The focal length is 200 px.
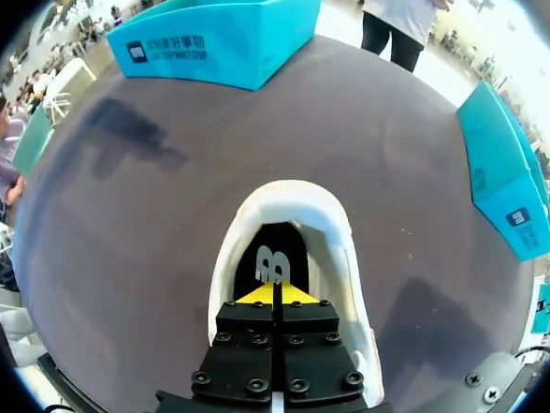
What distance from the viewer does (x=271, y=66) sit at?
24.8 cm

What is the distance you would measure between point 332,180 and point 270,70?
7.83 inches

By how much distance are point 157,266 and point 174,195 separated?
80 millimetres

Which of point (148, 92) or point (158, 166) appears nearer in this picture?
point (158, 166)

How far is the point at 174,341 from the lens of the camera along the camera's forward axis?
14.8cm

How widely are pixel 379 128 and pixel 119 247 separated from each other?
1.238ft

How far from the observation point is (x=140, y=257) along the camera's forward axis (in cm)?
17.4

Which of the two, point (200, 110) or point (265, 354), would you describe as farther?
point (200, 110)

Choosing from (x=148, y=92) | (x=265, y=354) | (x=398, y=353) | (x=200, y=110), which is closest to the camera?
(x=265, y=354)

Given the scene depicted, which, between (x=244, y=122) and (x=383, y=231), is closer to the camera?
(x=383, y=231)

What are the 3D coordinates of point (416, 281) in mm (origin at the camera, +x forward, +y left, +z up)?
(175, -166, -87)

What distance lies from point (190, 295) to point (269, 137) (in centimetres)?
19.5

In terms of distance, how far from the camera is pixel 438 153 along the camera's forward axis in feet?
0.78

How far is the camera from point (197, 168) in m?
0.21

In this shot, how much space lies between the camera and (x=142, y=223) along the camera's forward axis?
0.612 feet

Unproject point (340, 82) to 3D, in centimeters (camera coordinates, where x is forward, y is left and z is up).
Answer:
(27.3, -11.0, 21.0)

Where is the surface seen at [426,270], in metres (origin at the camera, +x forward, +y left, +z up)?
(0.179, -0.184, -0.077)

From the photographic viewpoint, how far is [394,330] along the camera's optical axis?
15.7cm

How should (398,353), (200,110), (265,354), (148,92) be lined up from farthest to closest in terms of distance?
(148,92) > (200,110) > (398,353) > (265,354)

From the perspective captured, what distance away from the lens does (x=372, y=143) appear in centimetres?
23.1

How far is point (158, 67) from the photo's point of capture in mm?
250

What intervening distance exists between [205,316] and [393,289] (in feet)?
0.65

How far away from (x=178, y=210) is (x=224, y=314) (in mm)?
151
